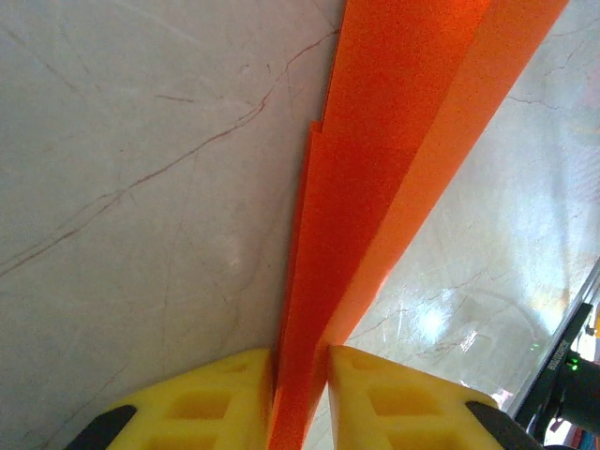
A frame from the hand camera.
Along the viewing direction, how far away is the spot at pixel (499, 177)?
0.168 m
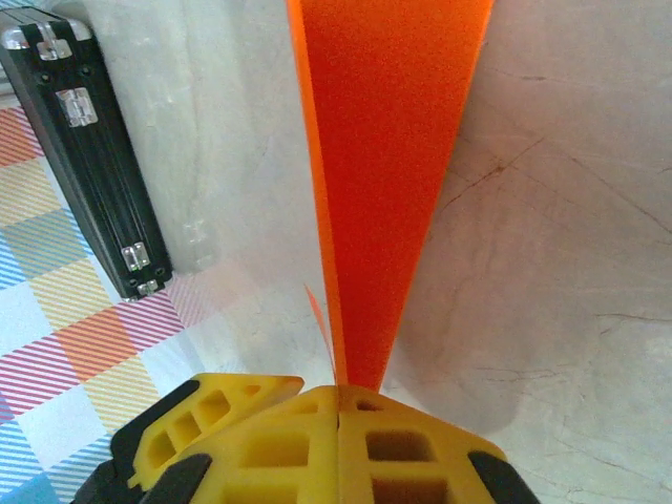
Along the viewing direction, how far away is the spot at pixel (213, 459)?
0.062 m
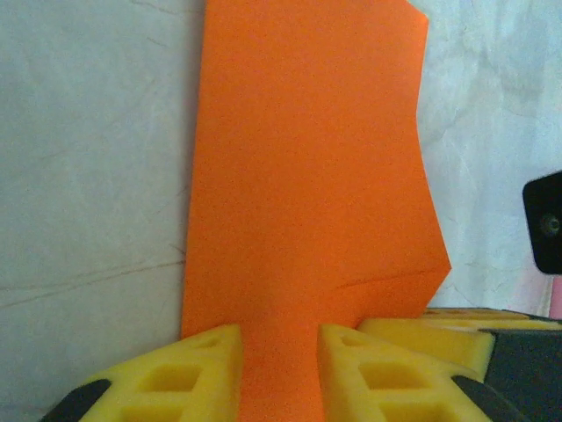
Along the viewing direction, how far away is the spot at pixel (385, 301)?
0.146 m
